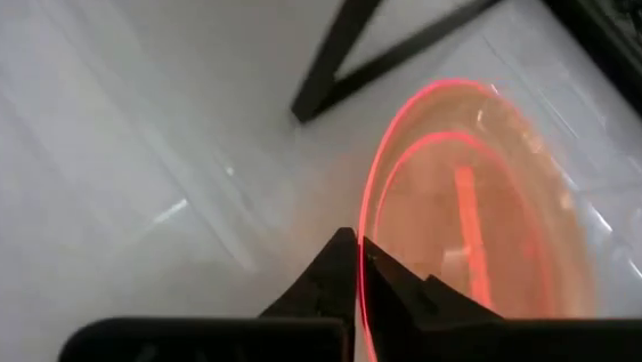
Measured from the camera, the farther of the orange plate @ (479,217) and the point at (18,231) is the orange plate @ (479,217).
